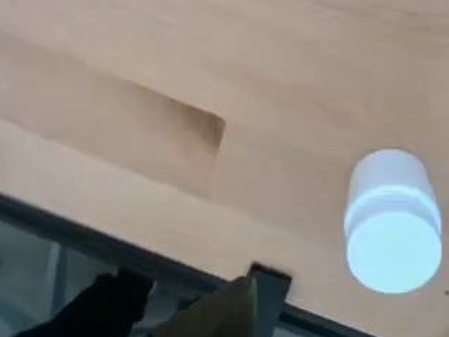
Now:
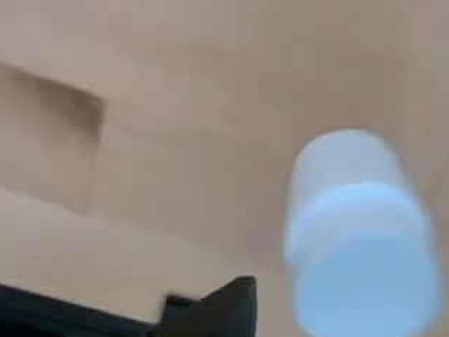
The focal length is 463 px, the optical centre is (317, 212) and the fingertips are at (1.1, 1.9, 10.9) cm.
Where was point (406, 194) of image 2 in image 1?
[429, 196]
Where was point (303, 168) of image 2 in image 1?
[357, 176]
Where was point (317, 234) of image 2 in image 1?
[362, 220]
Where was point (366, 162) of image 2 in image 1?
[402, 173]
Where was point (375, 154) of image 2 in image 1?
[410, 167]
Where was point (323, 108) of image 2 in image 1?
[374, 133]
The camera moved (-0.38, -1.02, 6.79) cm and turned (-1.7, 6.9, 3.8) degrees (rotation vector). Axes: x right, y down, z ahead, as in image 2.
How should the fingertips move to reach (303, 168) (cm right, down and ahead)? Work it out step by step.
Match in image 1: (357, 176)
Lens distortion: small
Corrected for the turn = (357, 176) rotated by (1.7, -6.9, -3.8) degrees = (298, 162)
Disparity in y = 162 − 168 = -6 px, too small to triangulate
Depth by eye ≈ 15.6 cm
Right of the camera = (x − centre x) × depth / focal length = (303 − 317) × 15.6 / 463 = -0.5 cm
Down from the camera = (y − centre y) × depth / focal length = (168 − 212) × 15.6 / 463 = -1.5 cm
From the fingertips = (right, down, depth) − fingertips = (-0.5, -1.5, 15.6) − (1.1, 1.9, 10.9) = (-1.6, -3.4, 4.7) cm
If I closed now, would that point be between the fingertips? no
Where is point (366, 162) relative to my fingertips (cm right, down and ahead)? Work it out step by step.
Match in image 1: (402, 173)
Lens distortion: small
Corrected for the turn = (402, 173) rotated by (1.7, -6.9, -3.8) degrees = (342, 156)
Disparity in x = 342 − 366 = -24 px
Pixels from centre = 342 − 317 = 25 px
Depth = (focal length × move right − pixels from centre × move ahead) / disparity = (463 × (-0.38) − 25 × 6.79) / (-24) = (-175.94 − 169.75) / (-24) = -345.69 / (-24) = 14.4 cm
Right of the camera = (x − centre x) × depth / focal length = (366 − 317) × 14.4 / 463 = 1.5 cm
Down from the camera = (y − centre y) × depth / focal length = (162 − 212) × 14.4 / 463 = -1.6 cm
From the fingertips = (right, down, depth) − fingertips = (1.5, -1.6, 14.4) − (1.1, 1.9, 10.9) = (0.4, -3.5, 3.5) cm
If I closed now, would that point be between the fingertips? no
